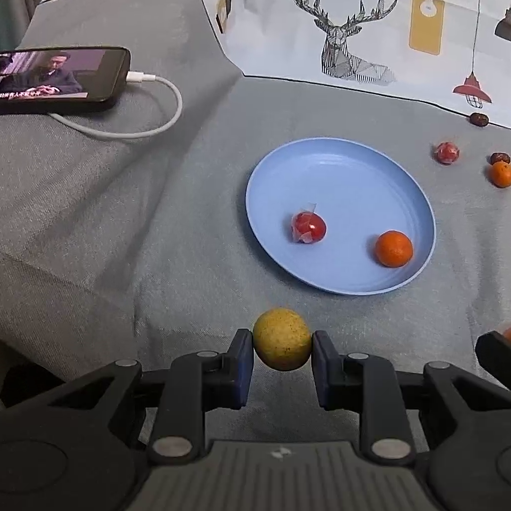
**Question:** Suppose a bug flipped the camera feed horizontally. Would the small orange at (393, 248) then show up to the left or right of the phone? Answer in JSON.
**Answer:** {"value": "left"}

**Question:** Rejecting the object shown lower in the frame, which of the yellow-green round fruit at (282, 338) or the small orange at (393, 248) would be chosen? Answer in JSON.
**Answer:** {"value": "the small orange"}

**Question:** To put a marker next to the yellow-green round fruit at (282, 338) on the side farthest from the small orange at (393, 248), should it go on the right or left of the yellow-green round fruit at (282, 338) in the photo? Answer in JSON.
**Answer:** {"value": "left"}

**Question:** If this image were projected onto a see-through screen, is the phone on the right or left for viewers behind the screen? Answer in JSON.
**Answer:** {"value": "right"}

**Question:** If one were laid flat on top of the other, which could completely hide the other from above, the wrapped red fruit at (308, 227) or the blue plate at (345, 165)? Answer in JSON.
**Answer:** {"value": "the blue plate"}

